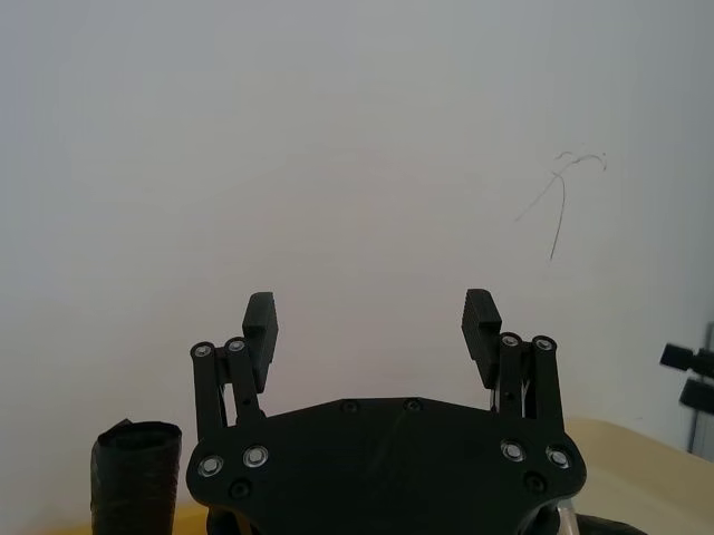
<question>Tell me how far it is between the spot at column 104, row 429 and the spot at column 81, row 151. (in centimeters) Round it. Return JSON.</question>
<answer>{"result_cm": 20}</answer>
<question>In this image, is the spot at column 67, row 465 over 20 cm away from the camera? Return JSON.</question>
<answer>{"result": true}</answer>
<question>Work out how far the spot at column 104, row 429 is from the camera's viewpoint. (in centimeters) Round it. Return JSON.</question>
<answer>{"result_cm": 32}</answer>
